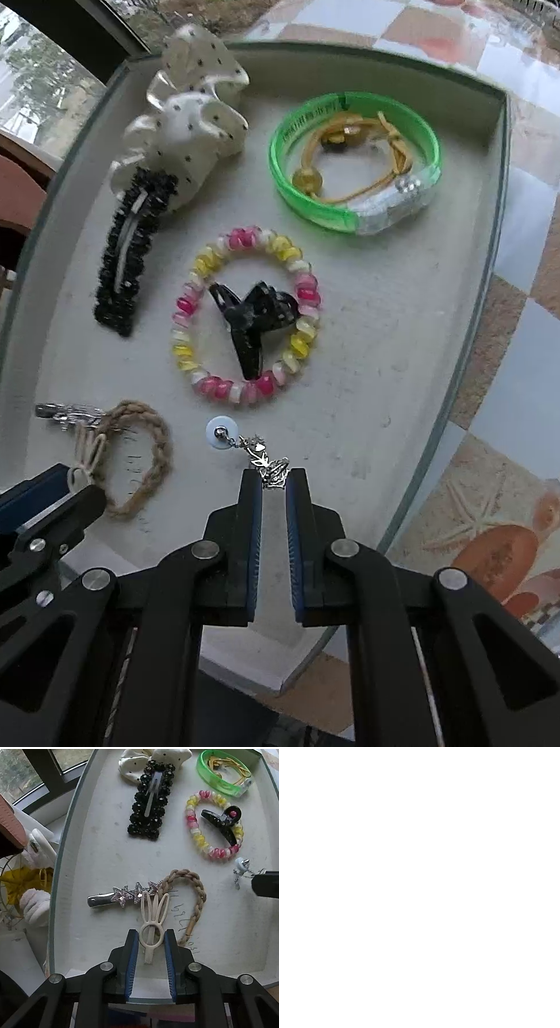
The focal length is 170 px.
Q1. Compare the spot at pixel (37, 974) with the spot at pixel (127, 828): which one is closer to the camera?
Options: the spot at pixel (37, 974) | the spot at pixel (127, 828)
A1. the spot at pixel (127, 828)

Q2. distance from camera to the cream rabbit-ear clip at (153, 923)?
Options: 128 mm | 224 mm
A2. 128 mm

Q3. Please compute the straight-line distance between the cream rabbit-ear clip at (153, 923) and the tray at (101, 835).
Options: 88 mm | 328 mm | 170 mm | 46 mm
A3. 88 mm

